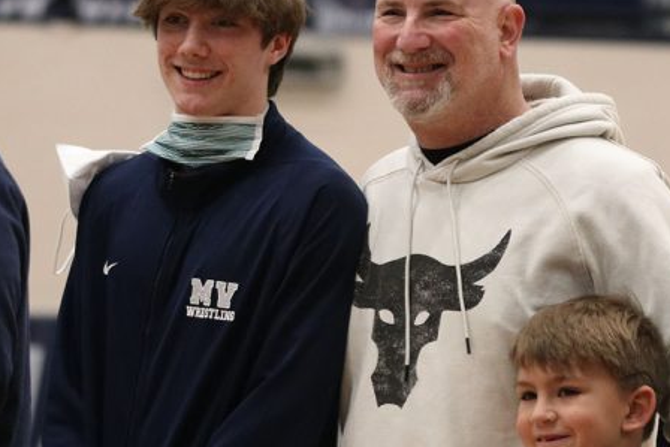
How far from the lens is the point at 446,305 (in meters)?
4.15

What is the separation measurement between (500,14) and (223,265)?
0.51 m

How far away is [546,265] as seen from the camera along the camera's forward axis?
413 centimetres

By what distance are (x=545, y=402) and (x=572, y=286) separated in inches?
11.7

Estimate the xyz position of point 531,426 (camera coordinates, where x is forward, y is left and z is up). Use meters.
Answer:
(3.94, -0.24, -0.25)

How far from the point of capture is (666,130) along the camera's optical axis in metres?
16.3

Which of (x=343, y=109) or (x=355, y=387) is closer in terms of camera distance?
(x=355, y=387)

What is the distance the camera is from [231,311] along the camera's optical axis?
4196 millimetres

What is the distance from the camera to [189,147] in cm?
442

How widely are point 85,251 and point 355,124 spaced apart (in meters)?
11.2

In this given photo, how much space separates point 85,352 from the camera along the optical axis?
4443 millimetres

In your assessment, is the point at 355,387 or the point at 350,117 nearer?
the point at 355,387

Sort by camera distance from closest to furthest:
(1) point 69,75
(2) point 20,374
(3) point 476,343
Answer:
(3) point 476,343
(2) point 20,374
(1) point 69,75

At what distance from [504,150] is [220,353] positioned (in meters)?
0.47

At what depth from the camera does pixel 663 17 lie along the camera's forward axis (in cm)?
1740

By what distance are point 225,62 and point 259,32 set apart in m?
0.07

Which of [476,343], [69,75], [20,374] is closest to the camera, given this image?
[476,343]

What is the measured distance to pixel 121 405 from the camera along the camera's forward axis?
431 centimetres

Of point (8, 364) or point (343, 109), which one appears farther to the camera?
point (343, 109)

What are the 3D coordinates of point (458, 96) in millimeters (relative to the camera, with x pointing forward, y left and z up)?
(4260, -166, 171)

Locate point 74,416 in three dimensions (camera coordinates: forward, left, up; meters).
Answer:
(4.47, 0.37, -0.27)

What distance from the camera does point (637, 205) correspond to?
413cm

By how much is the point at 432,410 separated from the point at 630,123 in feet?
40.3
